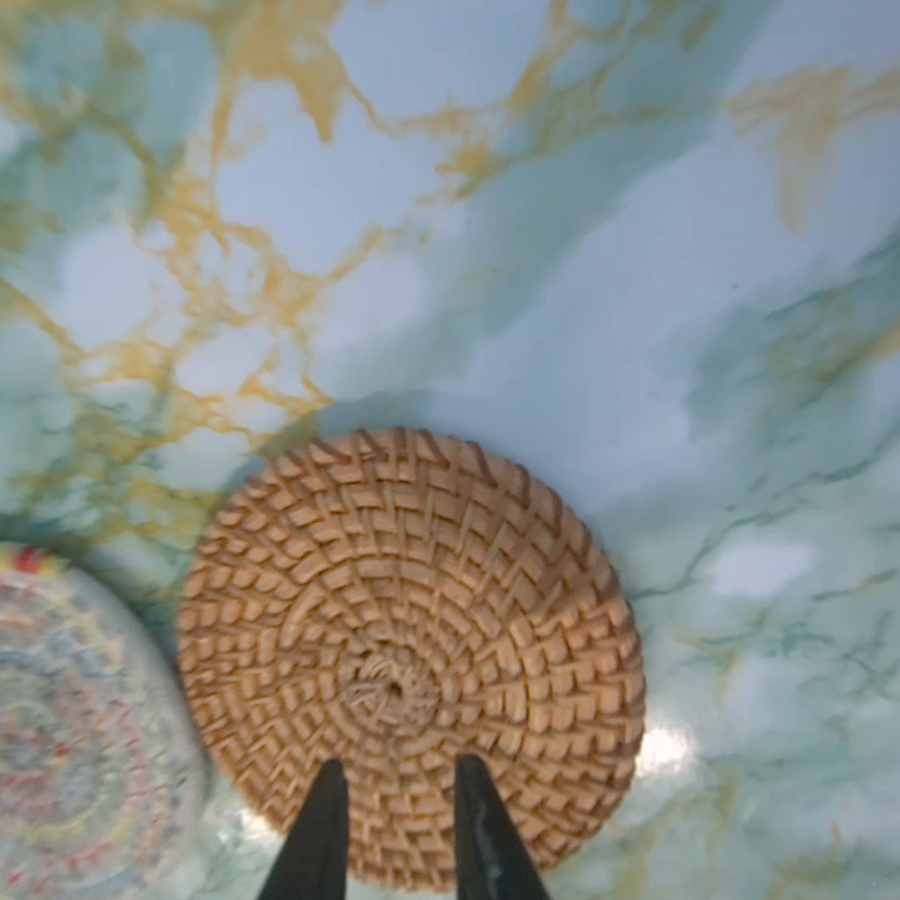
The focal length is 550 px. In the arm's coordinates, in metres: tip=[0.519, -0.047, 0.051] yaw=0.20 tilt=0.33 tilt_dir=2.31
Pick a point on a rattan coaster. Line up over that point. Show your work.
Rattan coaster: pixel (405, 612)
Going straight down, the gripper lands at: (386, 789)
Offset right in the image: about 0.000 m
Offset up in the image: about 0.020 m
Image right, in the arm's axes = (cos(yaw), sin(yaw)) = (cos(0.20), sin(0.20)) = (0.980, 0.199)
Image up, in the arm's axes = (-sin(yaw), cos(yaw)) = (-0.199, 0.980)
Move = offset right * image right + offset up * image up = 0.000 * (0.980, 0.199) + 0.020 * (-0.199, 0.980) = (-0.004, 0.020) m
Target = tip + move = (0.519, -0.047) + (-0.004, 0.020) = (0.515, -0.027) m
Distance to move = sqrt((-0.004)^2 + 0.020^2) = 0.02040 m
Lined up before moving (within 0.02 m)? 0.02040 >= 0.02, so no
